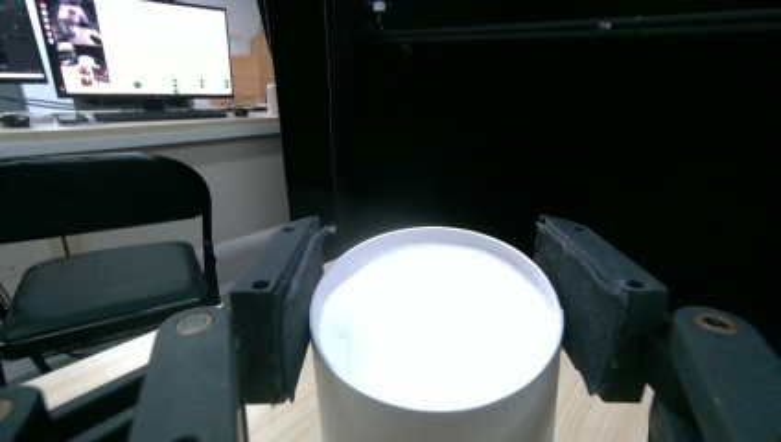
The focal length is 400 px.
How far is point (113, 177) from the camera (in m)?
0.767
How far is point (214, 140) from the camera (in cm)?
150.4
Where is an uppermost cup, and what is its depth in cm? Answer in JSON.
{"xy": [437, 326], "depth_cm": 8.2}
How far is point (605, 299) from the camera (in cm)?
7.5
